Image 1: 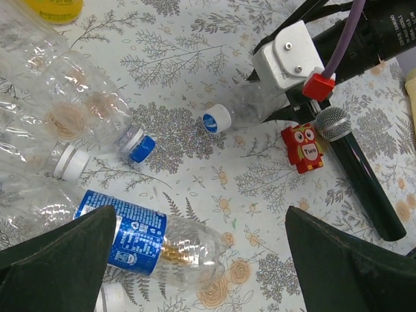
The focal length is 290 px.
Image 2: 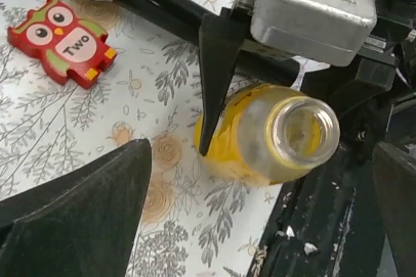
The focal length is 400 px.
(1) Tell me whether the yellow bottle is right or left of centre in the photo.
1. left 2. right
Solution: 2. right
